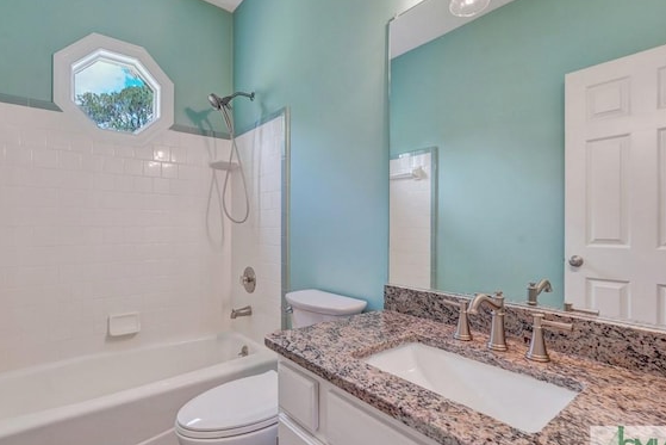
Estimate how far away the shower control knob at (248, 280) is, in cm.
234.3
